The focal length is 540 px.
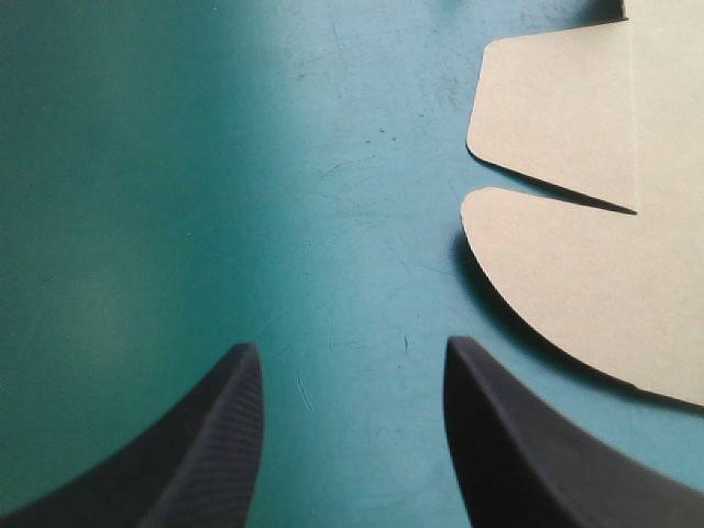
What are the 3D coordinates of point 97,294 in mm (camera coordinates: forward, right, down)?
(289, -132, 30)

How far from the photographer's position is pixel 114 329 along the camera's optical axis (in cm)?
27.7

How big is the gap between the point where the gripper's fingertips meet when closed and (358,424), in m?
0.137

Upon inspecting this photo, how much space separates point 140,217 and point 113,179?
37 mm

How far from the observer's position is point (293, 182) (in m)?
0.330

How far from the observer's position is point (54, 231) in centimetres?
31.4

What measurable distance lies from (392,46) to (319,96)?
0.243 feet

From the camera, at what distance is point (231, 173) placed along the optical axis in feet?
1.102

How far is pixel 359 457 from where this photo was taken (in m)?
0.238

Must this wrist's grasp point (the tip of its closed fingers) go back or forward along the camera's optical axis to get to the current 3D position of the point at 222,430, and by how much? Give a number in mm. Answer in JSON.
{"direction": "back", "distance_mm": 31}

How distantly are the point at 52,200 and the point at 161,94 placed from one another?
0.104 meters

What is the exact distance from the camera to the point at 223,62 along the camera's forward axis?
0.398m

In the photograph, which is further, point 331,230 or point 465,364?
point 331,230

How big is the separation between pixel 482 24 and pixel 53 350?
359 millimetres

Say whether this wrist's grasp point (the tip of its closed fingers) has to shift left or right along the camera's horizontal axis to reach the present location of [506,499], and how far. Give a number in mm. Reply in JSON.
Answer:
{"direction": "right", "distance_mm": 22}

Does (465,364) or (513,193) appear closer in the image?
(465,364)

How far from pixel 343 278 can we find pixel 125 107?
20.3 centimetres

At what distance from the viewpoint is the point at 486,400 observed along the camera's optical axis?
8.9 cm

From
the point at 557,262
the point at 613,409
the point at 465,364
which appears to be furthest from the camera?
the point at 557,262

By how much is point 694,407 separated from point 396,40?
0.300 m

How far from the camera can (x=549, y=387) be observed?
253 millimetres

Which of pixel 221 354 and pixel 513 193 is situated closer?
pixel 221 354

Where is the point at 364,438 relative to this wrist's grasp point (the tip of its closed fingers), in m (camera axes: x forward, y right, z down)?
(0.122, 0.006, 0.058)

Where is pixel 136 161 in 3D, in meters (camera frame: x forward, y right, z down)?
(0.344, -0.132, -0.048)

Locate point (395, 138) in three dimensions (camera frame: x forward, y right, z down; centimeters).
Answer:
(34.9, 3.1, -6.4)

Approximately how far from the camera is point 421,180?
32.8 cm

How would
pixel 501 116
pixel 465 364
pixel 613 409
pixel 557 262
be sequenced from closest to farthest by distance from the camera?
pixel 465 364, pixel 613 409, pixel 557 262, pixel 501 116
